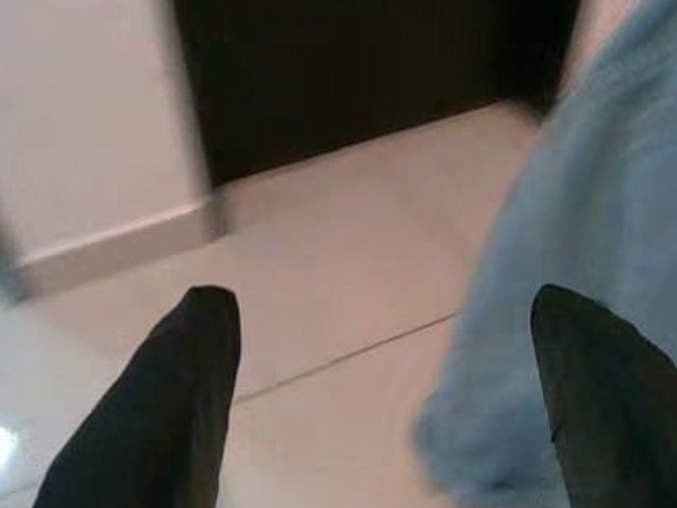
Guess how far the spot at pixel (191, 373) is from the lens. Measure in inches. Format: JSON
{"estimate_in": 3.1}
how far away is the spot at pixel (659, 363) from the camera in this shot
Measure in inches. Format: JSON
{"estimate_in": 3.2}
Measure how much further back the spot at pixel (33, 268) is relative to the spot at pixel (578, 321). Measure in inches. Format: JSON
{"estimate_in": 39.9}
